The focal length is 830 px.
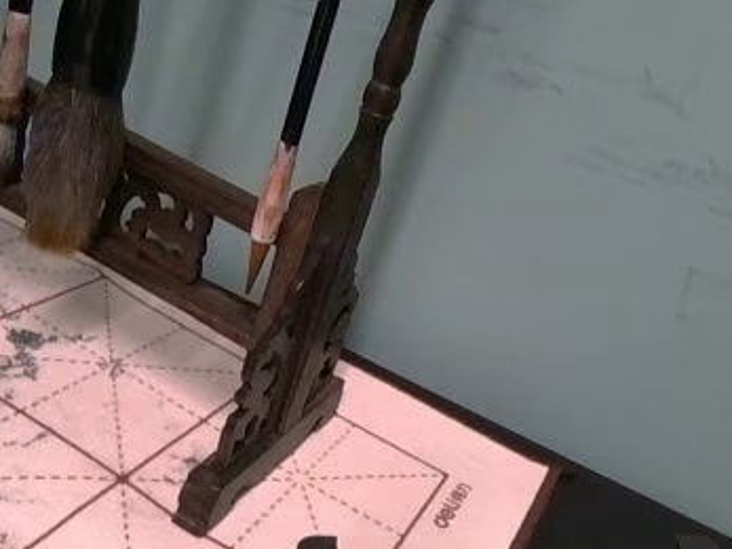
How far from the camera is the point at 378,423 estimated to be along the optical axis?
1.290ft

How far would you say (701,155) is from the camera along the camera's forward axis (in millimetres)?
358

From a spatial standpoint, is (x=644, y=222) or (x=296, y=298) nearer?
(x=296, y=298)

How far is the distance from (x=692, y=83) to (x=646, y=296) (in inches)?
3.96

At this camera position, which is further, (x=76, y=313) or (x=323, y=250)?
(x=76, y=313)

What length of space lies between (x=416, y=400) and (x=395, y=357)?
1.20 inches

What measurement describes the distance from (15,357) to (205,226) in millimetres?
105

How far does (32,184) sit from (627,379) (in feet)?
0.91

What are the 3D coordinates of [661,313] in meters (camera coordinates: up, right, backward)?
(-0.019, 0.142, -0.385)

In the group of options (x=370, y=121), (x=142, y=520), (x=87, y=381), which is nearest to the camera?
(x=370, y=121)

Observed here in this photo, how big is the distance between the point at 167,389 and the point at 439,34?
0.662 feet

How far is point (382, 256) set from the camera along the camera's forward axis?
0.43 meters

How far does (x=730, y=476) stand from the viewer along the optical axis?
39.2 cm

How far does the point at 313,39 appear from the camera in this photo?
26.9 centimetres

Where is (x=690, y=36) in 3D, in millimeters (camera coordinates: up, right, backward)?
(103, 140, -346)

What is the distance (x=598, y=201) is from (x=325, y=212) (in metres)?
0.15

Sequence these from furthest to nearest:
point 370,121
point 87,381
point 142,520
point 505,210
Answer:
point 505,210 > point 87,381 > point 142,520 > point 370,121

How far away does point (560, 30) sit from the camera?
0.37 m

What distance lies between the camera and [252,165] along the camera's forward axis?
1.457ft

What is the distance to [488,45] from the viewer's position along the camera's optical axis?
14.99 inches

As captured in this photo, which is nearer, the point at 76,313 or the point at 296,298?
the point at 296,298

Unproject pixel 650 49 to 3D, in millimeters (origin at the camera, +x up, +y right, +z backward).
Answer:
(99, 125, -354)

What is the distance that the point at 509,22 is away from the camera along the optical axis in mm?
374
